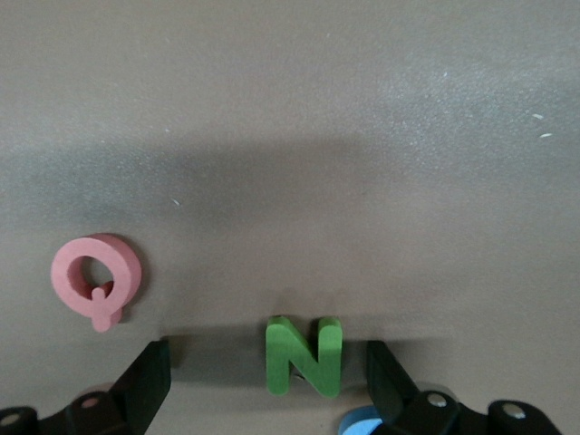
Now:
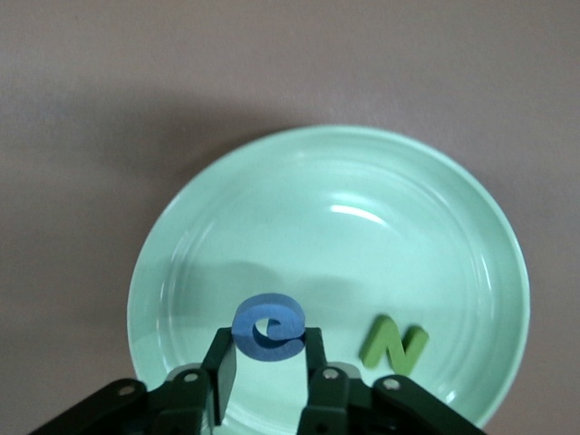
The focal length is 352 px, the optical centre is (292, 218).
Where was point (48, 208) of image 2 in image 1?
out of view
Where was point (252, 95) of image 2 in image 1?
out of view
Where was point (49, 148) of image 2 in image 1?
out of view
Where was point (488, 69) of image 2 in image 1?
out of view
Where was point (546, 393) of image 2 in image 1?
out of view
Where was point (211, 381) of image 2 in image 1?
on the gripper
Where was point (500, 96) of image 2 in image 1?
out of view
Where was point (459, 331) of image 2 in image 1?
out of view
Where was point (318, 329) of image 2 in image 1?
on the gripper
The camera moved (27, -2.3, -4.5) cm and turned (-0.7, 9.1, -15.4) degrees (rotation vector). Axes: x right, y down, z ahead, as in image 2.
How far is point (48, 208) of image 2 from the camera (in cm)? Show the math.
In image 1: out of view, so can't triangulate
Depth by eye ≈ 17.7 cm
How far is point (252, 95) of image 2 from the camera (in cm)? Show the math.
In image 1: out of view, so can't triangulate
Depth by eye ≈ 17.0 cm
